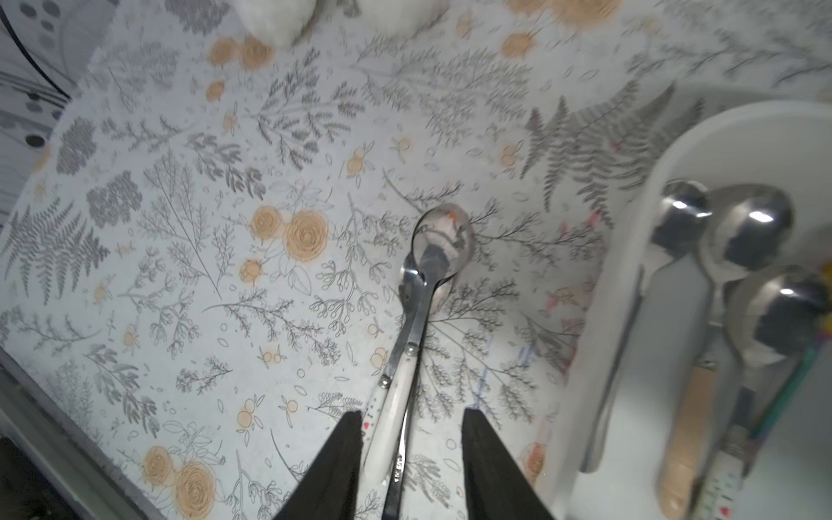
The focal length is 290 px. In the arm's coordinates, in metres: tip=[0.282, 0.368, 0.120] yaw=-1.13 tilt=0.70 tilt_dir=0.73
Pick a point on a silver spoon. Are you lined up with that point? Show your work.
Silver spoon: pixel (443, 233)
Going straight down, the gripper lands at: (449, 375)
Offset right in the picture: about -0.002 m
Offset up in the picture: about 0.089 m
Picture right, in the arm's axes = (cos(yaw), sin(yaw)) = (cos(-1.13), sin(-1.13)) = (0.427, -0.904)
Picture up, in the arm's axes = (-sin(yaw), cos(yaw)) = (0.904, 0.427)
Move = offset right * picture right + offset up * picture up = -0.002 * (0.427, -0.904) + 0.089 * (0.904, 0.427) = (0.080, 0.040) m
New position = tip + move = (0.282, 0.368) + (0.080, 0.040) = (0.362, 0.408) m
Distance to move = sqrt(0.080^2 + 0.040^2) = 0.089 m
Lined up (within 0.02 m)? 0.089 >= 0.02, so no
